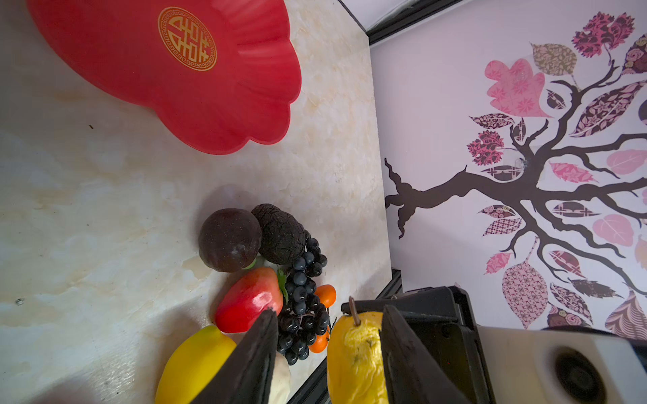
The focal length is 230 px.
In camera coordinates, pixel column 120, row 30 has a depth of 7.7 in.
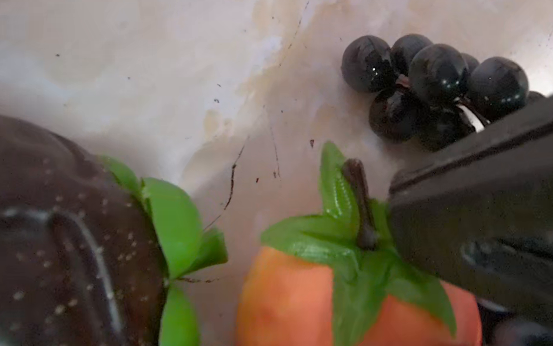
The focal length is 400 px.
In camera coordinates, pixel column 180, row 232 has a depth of 3.4 in.
